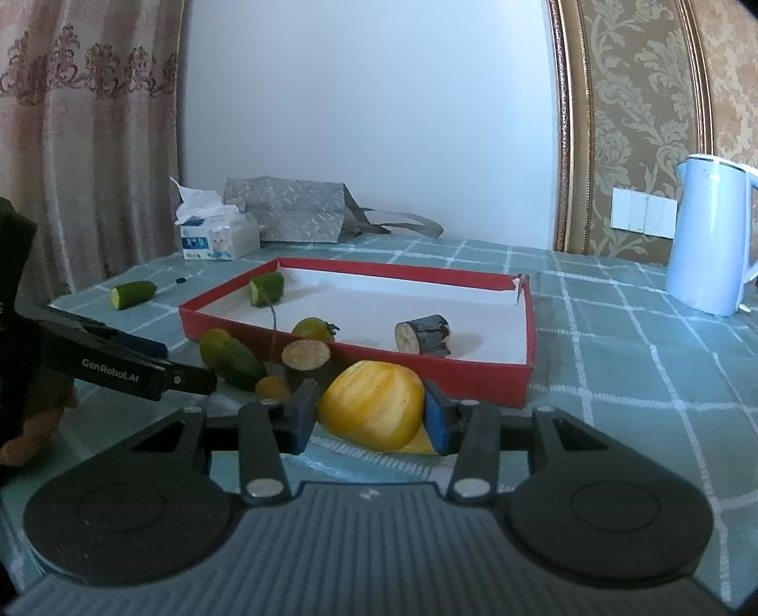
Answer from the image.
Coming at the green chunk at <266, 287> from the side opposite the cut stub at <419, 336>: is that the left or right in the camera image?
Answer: left
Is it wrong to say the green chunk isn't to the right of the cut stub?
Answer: no
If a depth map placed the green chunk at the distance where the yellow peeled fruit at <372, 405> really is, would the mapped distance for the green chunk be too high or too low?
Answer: too low
